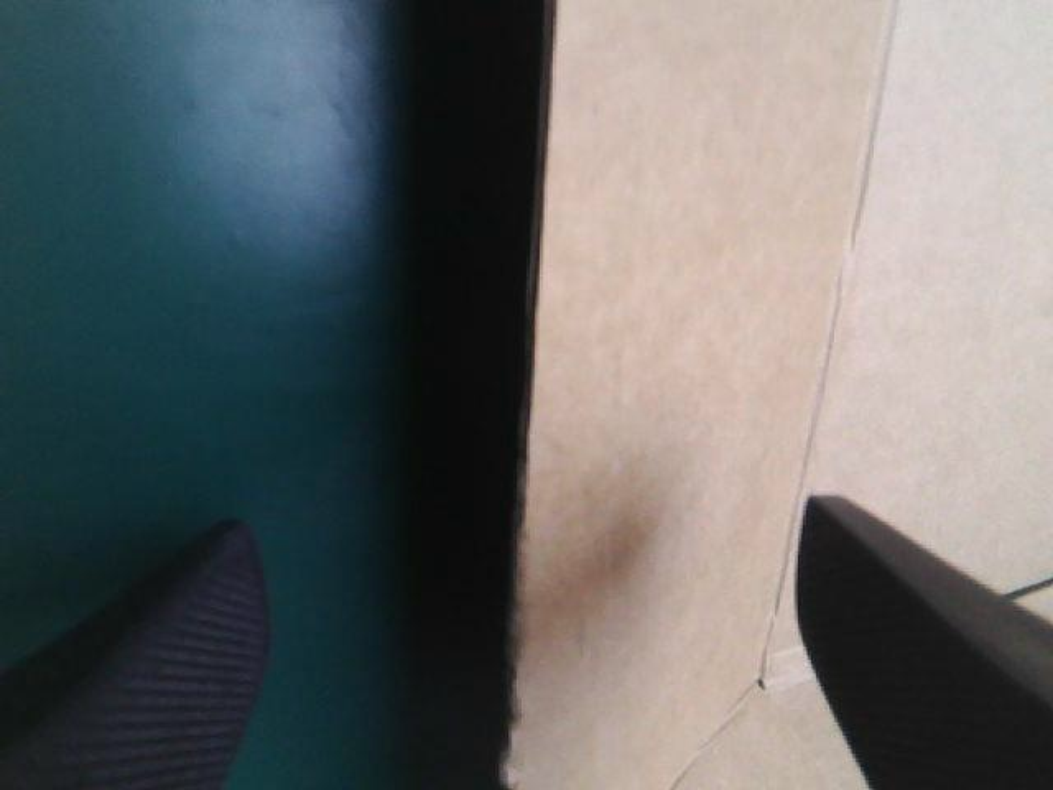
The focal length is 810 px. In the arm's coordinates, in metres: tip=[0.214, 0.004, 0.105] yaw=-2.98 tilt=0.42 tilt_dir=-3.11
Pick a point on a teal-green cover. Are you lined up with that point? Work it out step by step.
Teal-green cover: pixel (199, 247)
Going straight down, the gripper lands at: (530, 568)
Gap right in the image ≈ -0.035 m
Gap up in the image ≈ 0.045 m
Image right, in the arm's axes = (cos(yaw), sin(yaw)) = (cos(-2.98), sin(-2.98)) = (-0.987, -0.161)
Image up, in the arm's axes = (-sin(yaw), cos(yaw)) = (0.161, -0.987)
Move = gap right × image right + gap up × image up = -0.035 × (-0.987, -0.161) + 0.045 × (0.161, -0.987) = (0.042, -0.039) m
Goal = tip + move = (0.214, 0.004) + (0.042, -0.039) = (0.256, -0.035) m
Length of the move = √(0.042² + (-0.039)²) = 0.057 m
Lined up (within 0.02 m)? 0.057 ≥ 0.02, so no
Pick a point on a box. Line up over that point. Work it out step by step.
Box: pixel (691, 329)
Going straight down, the gripper lands at: (530, 568)
Gap right in the image ≈ 0.030 m
Gap up in the image ≈ 0.031 m
Image right, in the arm's axes = (cos(yaw), sin(yaw)) = (cos(-2.98), sin(-2.98)) = (-0.987, -0.161)
Image up, in the arm's axes = (-sin(yaw), cos(yaw)) = (0.161, -0.987)
Move = gap right × image right + gap up × image up = 0.030 × (-0.987, -0.161) + 0.031 × (0.161, -0.987) = (-0.025, -0.035) m
Goal = tip + move = (0.214, 0.004) + (-0.025, -0.035) = (0.189, -0.031) m
Length of the move = √((-0.025)² + (-0.035)²) = 0.043 m
Lined up already (within 0.02 m)? 0.043 ≥ 0.02, so no
